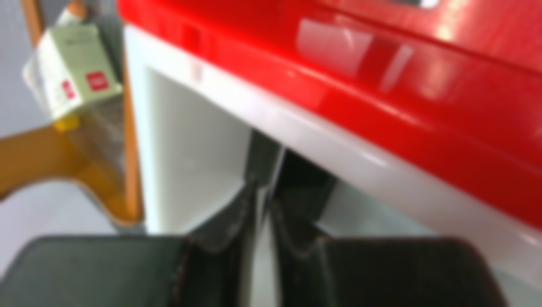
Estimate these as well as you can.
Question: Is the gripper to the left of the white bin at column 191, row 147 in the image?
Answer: no

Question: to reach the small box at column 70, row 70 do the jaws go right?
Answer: no

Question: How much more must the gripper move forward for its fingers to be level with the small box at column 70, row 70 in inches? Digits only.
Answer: 3.6

